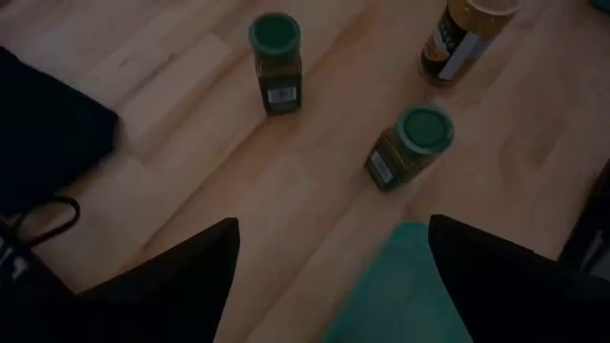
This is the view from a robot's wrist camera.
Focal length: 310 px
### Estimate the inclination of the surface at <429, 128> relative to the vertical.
Approximately 88°

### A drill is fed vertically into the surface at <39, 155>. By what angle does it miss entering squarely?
Approximately 9°

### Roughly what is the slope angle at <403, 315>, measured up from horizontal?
Approximately 0°

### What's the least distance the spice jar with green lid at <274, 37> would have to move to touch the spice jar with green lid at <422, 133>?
Approximately 9.3 cm

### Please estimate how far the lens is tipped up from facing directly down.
Approximately 17°

